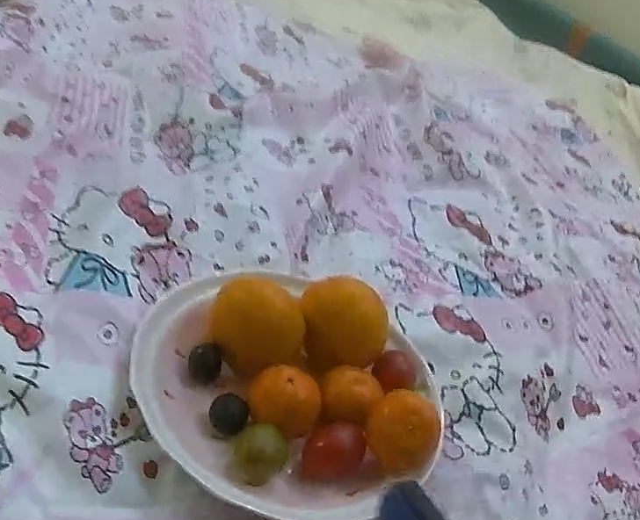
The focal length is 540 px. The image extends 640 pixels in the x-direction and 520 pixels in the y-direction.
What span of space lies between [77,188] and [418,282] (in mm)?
293

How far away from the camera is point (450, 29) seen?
1.203 metres

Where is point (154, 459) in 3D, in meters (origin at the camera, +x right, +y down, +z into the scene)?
(-0.084, 0.105, 0.260)

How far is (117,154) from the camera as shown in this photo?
0.476 meters

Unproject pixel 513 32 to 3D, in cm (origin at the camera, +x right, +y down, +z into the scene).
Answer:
(58.9, -65.1, 139.7)

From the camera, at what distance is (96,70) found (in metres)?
0.553

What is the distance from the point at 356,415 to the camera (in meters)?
0.311

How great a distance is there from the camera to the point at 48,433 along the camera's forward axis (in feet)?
0.788

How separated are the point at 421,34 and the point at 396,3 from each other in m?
0.160

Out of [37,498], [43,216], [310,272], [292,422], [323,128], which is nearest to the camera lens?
[37,498]

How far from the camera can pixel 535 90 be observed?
39.73 inches

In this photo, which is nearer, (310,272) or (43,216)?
(43,216)

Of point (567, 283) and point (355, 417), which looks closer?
point (355, 417)

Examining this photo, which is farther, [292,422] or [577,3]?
[577,3]

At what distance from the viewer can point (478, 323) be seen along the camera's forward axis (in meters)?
0.425

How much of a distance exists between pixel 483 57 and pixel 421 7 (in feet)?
0.785

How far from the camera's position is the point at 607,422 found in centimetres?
40.3

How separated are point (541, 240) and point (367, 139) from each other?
0.719 ft

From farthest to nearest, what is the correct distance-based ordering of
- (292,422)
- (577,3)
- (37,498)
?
(577,3) > (292,422) > (37,498)

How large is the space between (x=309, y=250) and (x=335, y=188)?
0.316 ft

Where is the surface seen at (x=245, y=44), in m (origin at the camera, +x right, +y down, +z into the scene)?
(-0.091, -0.312, 0.735)

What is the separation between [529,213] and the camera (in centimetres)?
57.5

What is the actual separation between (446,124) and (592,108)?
517 millimetres
